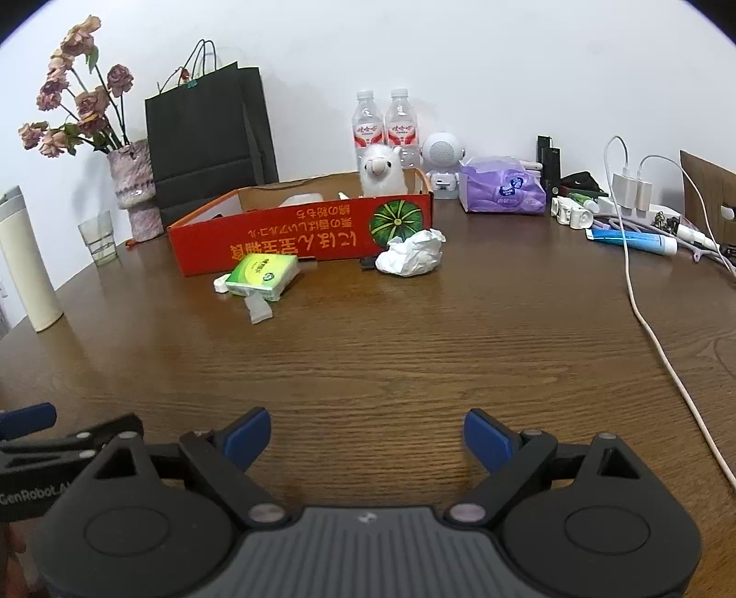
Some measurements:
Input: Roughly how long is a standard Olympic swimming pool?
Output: 50 metres
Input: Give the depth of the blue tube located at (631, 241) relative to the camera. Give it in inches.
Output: 14
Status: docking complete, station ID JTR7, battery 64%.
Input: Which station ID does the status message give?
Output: Station JTR7
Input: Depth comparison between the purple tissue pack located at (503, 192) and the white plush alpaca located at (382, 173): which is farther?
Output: purple tissue pack
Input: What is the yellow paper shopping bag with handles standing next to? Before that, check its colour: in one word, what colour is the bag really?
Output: Black
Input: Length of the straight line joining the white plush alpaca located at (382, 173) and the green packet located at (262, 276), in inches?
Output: 7
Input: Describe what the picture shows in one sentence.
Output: A dark gripper with blue-padded tips faces a brown wooden table that holds assorted household items along its far side, including a red box, a shopping bag, bottles and flowers in a vase.
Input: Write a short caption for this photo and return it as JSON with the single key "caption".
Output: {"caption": "A cluttered wooden table against a white wall, seen past a dark gripper"}
